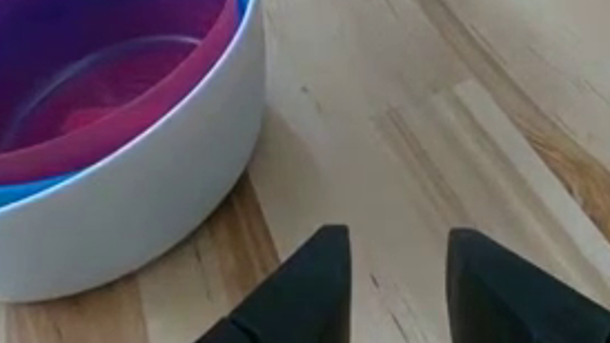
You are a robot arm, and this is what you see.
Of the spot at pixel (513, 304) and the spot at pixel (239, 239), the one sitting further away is the spot at pixel (239, 239).
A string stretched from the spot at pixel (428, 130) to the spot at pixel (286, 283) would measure 17.1 cm.
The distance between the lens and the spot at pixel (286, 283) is 8.6 cm.
